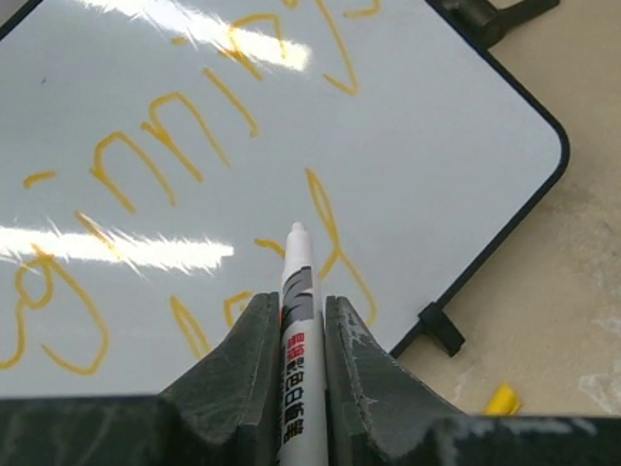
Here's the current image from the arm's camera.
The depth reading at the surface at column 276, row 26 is 36.5 cm.
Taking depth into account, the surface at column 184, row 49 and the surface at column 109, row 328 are 16.7 cm apart.
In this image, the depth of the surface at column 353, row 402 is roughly 8.2 cm.
